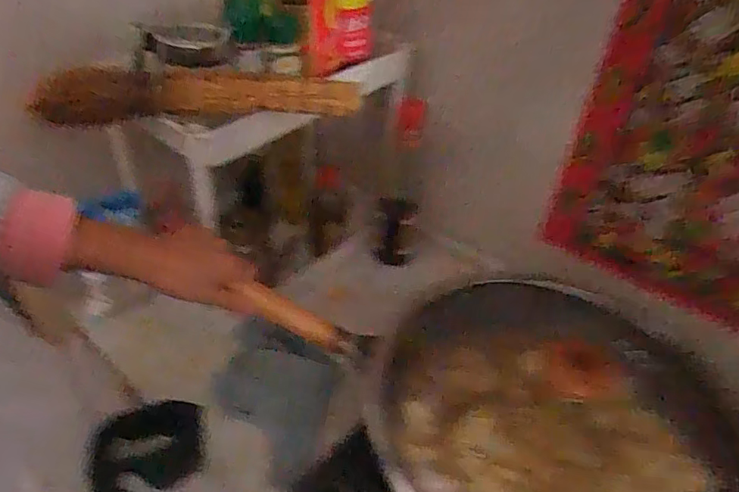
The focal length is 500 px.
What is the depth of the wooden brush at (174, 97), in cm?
48.1
